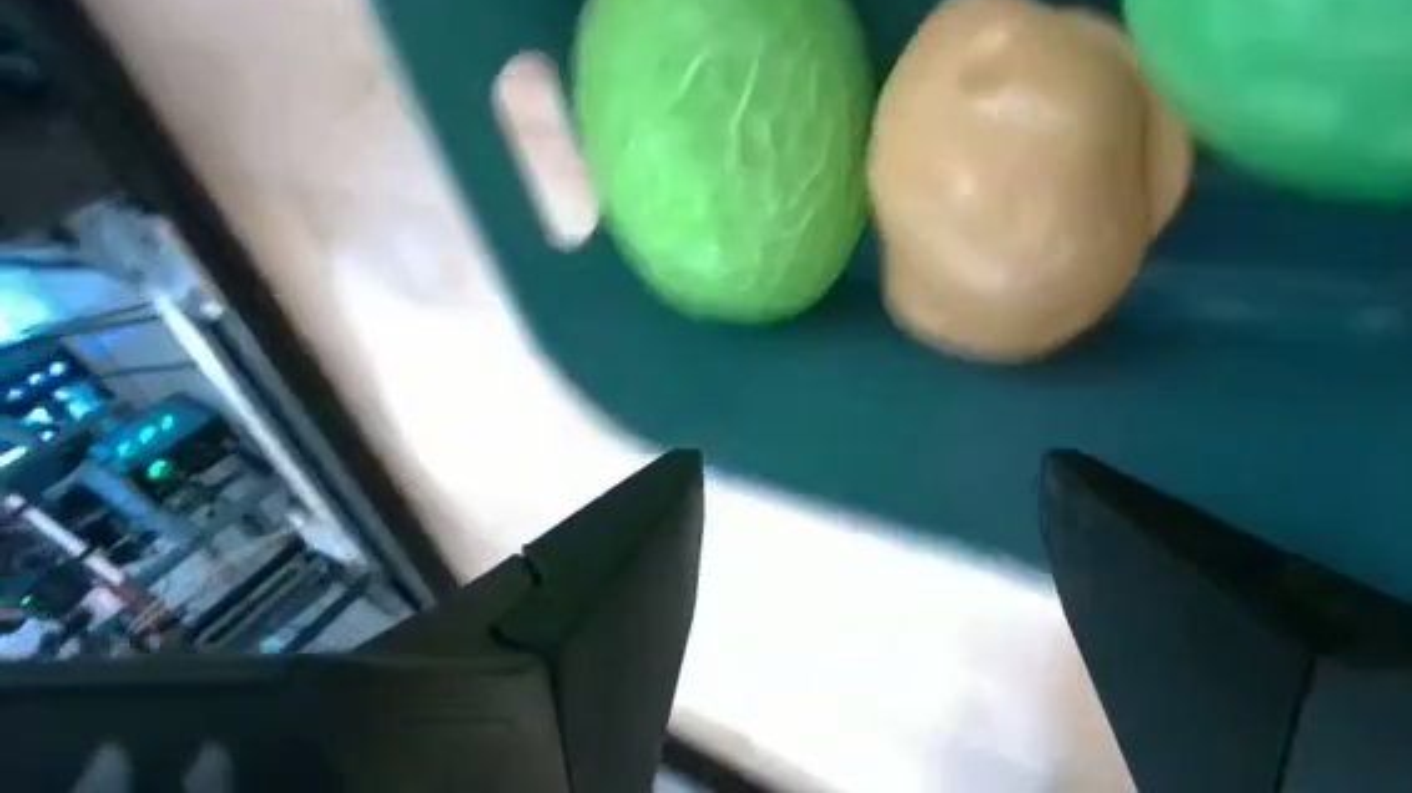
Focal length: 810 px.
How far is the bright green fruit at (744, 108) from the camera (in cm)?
11.8
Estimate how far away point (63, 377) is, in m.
3.818
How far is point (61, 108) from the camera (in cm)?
30.2
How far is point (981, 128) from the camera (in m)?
0.099
